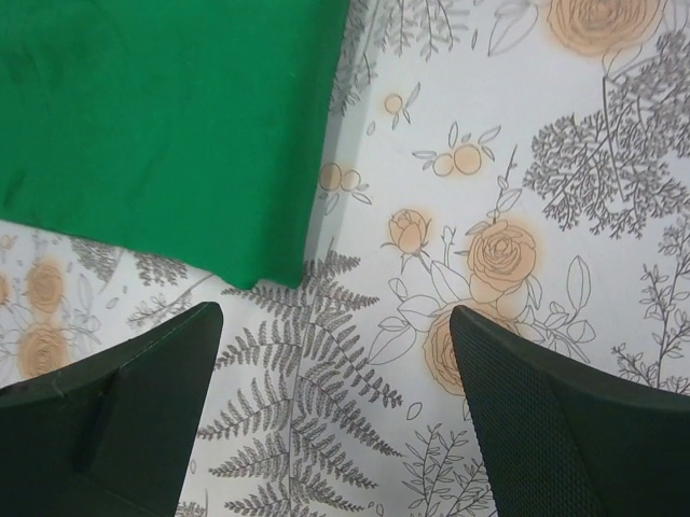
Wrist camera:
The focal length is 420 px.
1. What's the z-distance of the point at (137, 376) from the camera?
approximately 8.9 centimeters
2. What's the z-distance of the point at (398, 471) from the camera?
approximately 18.0 centimeters
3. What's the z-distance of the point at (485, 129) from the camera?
approximately 17.6 centimeters
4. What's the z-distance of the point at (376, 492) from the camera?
approximately 18.2 centimeters
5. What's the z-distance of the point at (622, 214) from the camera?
approximately 16.0 centimeters
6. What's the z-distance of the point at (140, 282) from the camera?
approximately 22.4 centimeters
